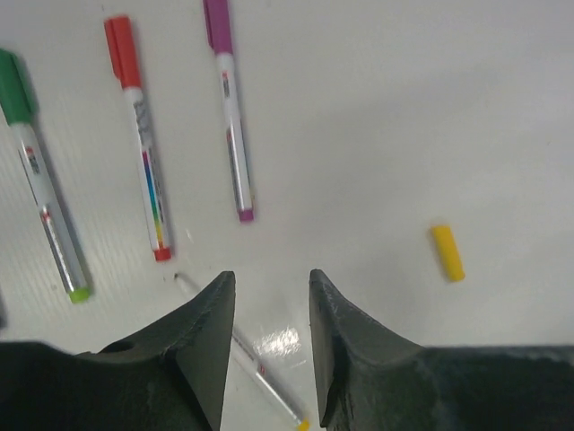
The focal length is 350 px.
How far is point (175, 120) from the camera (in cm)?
20.8
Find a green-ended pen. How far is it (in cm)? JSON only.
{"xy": [16, 103], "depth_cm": 18.4}
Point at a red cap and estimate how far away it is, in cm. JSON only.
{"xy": [118, 26], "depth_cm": 19.1}
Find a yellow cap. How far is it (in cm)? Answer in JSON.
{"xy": [441, 233], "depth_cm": 23.6}
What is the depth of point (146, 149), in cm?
19.9
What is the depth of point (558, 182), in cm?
26.3
